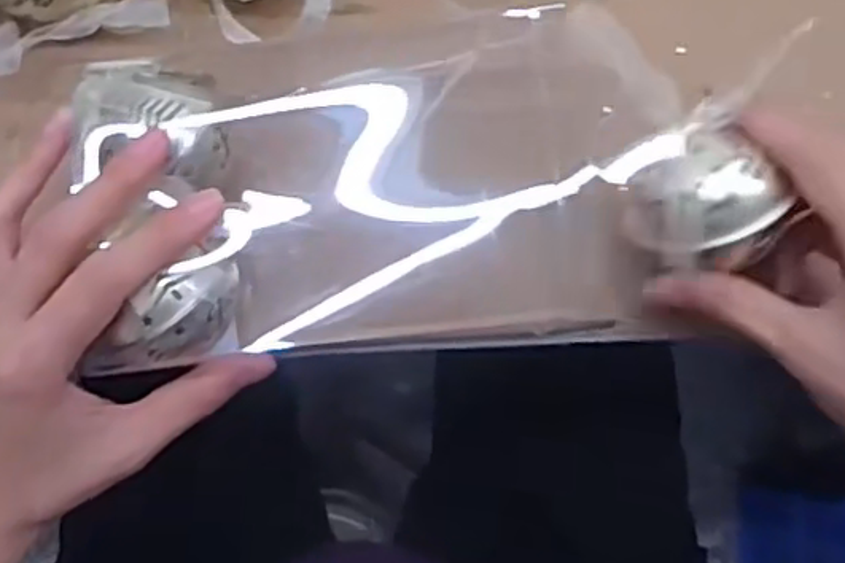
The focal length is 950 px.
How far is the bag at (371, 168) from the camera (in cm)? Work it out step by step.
Edges: (69, 153), (678, 116)
Physical size ≈ 22.6 cm
Size in the image = sqrt((678 - 69)^2 + (153 - 116)^2) = 610 px
Depth = focal length * physical size / size in the image = 950 * 22.6 / 610 = 35.2 cm
